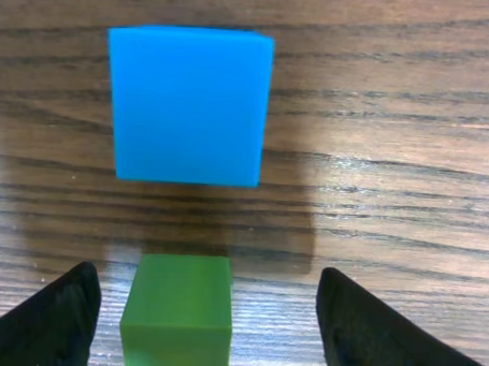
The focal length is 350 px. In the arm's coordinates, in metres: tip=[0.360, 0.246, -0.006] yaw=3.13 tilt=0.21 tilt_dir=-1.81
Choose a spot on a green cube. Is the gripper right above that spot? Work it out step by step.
Green cube: pixel (175, 324)
Spot straight below the gripper: (209, 280)
Error right in the picture ~ -0.007 m
Error up in the picture ~ 0.003 m
Picture right, in the arm's axes = (cos(yaw), sin(yaw)) = (cos(3.13), sin(3.13)) = (-1.000, 0.012)
Picture up, in the arm's axes = (-sin(yaw), cos(yaw)) = (-0.012, -1.000)
Move = error right * picture right + error up * picture up = -0.007 * (-1.000, 0.012) + 0.003 * (-0.012, -1.000) = (0.007, -0.003) m
Goal = tip + move = (0.360, 0.246) + (0.007, -0.003) = (0.367, 0.243) m
Length of the move = sqrt(0.007**2 + (-0.003)**2) = 0.008 m
Lined up (within 0.02 m)? 0.008 < 0.02, so yes
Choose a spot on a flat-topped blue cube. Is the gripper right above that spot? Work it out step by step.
Flat-topped blue cube: pixel (191, 72)
Spot straight below the gripper: (209, 280)
Error right in the picture ~ -0.001 m
Error up in the picture ~ 0.058 m
Picture right, in the arm's axes = (cos(yaw), sin(yaw)) = (cos(3.13), sin(3.13)) = (-1.000, 0.012)
Picture up, in the arm's axes = (-sin(yaw), cos(yaw)) = (-0.012, -1.000)
Move = error right * picture right + error up * picture up = -0.001 * (-1.000, 0.012) + 0.058 * (-0.012, -1.000) = (0.000, -0.058) m
Goal = tip + move = (0.360, 0.246) + (0.000, -0.058) = (0.360, 0.188) m
Length of the move = sqrt(0.000**2 + (-0.058)**2) = 0.058 m
Lined up (within 0.02 m)? 0.058 >= 0.02, so no
